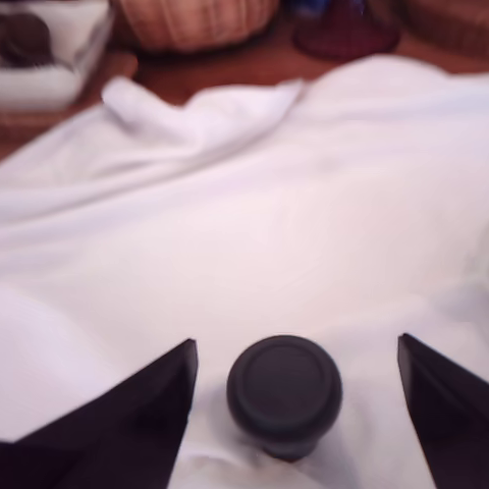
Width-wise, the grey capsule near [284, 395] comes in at 4 centimetres.
